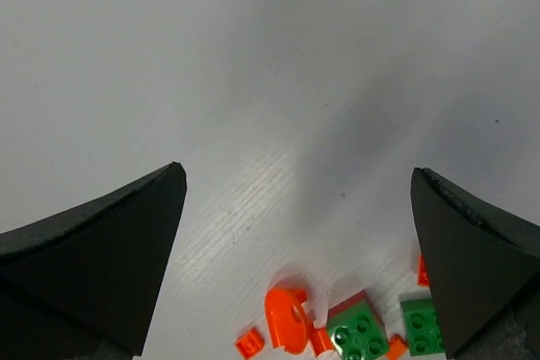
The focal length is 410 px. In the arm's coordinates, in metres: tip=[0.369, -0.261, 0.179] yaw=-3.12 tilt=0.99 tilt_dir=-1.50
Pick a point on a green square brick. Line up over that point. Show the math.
Green square brick: at (357, 335)
Spot straight below the gripper: (324, 172)
Gap right in the picture ~ 0.024 m
Gap up in the picture ~ -0.108 m
Picture right, in the arm's axes = (cos(yaw), sin(yaw)) = (cos(-3.12), sin(-3.12)) = (-1.000, -0.022)
Picture up, in the arm's axes = (-sin(yaw), cos(yaw)) = (0.022, -1.000)
Move = gap right * picture right + gap up * picture up = 0.024 * (-1.000, -0.022) + (-0.108) * (0.022, -1.000) = (-0.026, 0.107) m
Target = tip + move = (0.369, -0.261) + (-0.026, 0.107) = (0.343, -0.154) m
Distance to move = sqrt((-0.026)**2 + 0.107**2) = 0.110 m
Lined up already (within 0.02 m)? 0.110 >= 0.02, so no
